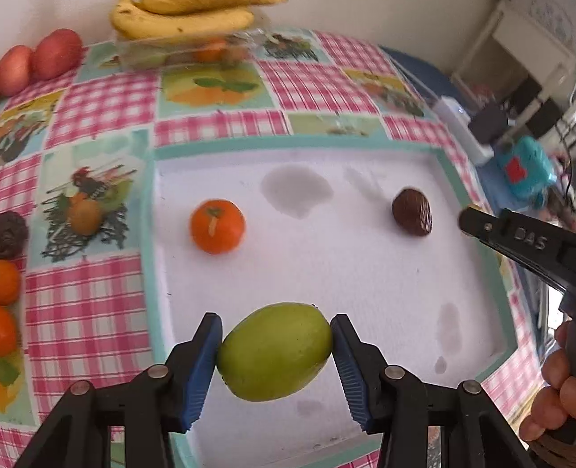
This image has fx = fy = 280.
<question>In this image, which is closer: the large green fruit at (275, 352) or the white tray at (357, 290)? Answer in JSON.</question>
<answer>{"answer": "large green fruit"}</answer>
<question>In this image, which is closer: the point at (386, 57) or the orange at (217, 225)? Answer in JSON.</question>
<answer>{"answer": "orange at (217, 225)"}</answer>
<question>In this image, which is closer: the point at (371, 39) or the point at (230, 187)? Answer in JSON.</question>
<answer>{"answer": "point at (230, 187)"}</answer>
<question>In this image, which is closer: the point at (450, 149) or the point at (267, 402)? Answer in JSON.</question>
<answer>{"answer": "point at (267, 402)"}</answer>
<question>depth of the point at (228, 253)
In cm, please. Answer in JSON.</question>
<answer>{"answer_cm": 18.6}</answer>
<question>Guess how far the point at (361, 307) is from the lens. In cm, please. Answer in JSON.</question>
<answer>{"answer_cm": 19.2}</answer>
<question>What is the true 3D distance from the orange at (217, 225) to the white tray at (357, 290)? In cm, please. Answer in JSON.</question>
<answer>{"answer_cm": 11.2}</answer>
